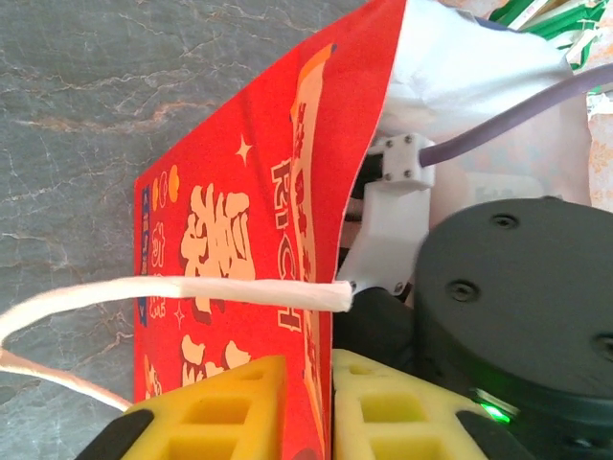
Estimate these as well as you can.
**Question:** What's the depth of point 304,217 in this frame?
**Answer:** around 0.089 m

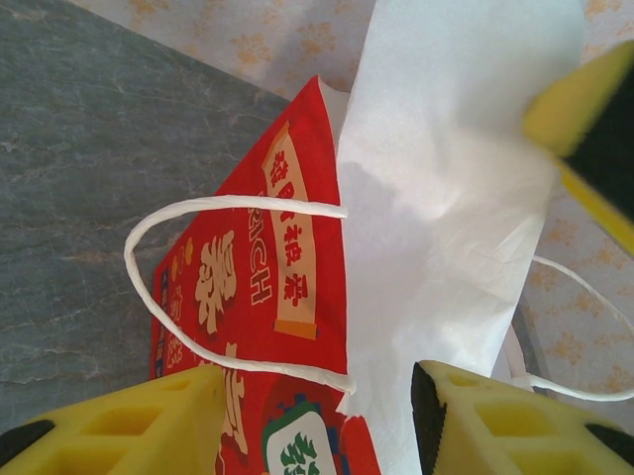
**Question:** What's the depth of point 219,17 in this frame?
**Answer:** around 0.498 m

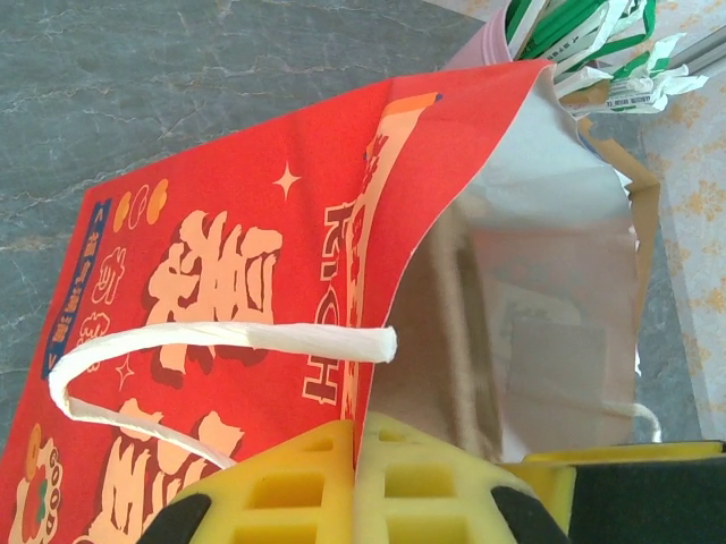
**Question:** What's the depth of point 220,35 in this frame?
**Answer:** around 0.393 m

